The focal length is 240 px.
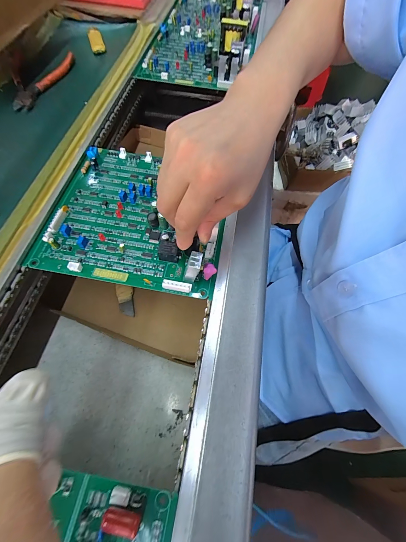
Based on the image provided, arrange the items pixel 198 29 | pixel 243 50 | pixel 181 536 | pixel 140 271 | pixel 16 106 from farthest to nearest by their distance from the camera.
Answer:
pixel 198 29
pixel 243 50
pixel 16 106
pixel 140 271
pixel 181 536

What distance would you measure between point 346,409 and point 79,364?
0.325 metres

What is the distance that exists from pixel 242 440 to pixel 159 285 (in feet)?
0.461

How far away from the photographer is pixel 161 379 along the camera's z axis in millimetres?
286

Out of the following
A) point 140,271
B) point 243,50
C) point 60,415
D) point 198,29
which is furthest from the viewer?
point 198,29

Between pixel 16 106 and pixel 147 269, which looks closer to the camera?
pixel 147 269

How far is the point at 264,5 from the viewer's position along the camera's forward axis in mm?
538

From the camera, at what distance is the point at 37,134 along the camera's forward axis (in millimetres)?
315

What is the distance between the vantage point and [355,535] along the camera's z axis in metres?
0.526

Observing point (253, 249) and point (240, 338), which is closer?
point (240, 338)

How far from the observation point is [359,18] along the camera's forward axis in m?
0.202

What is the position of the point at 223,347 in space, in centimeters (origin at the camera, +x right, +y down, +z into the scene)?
(1.7, 6.2, 19.5)

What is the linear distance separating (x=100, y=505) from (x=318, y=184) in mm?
672

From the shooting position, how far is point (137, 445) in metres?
0.258

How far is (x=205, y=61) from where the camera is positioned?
417 millimetres

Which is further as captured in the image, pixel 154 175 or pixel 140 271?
pixel 154 175

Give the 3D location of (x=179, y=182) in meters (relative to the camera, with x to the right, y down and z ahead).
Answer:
(-0.017, -0.062, 0.168)

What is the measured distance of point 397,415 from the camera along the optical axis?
144 millimetres

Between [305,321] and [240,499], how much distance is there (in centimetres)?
19.2

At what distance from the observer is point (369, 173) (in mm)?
167

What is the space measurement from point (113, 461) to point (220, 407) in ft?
0.537

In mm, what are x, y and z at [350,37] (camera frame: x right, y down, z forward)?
(133, -210, 215)

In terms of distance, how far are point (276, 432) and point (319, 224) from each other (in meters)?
0.278
